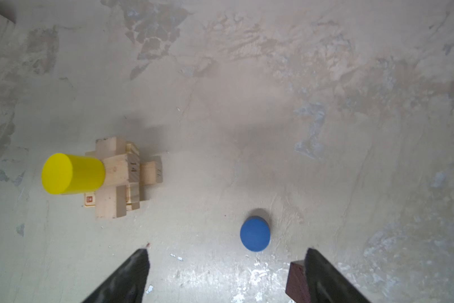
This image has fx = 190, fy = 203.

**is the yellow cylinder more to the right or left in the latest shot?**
Left.

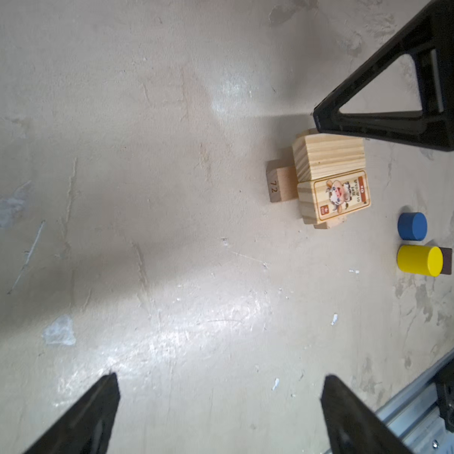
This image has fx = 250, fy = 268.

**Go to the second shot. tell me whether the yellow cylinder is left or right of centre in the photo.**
Right.

